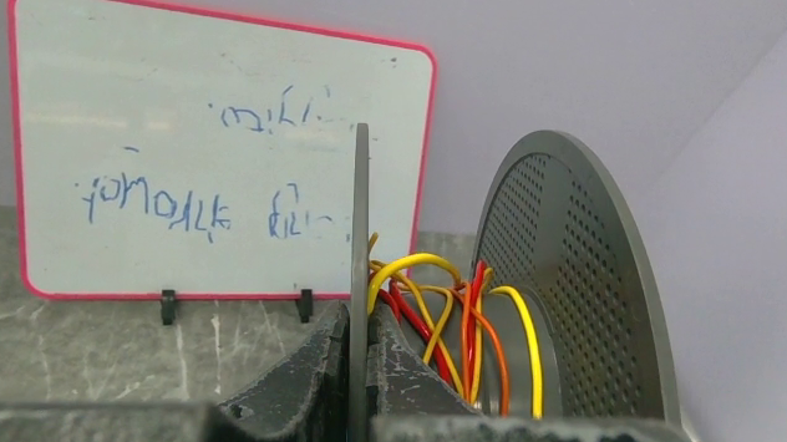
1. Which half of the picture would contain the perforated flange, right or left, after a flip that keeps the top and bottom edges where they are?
left
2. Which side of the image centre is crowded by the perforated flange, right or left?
right
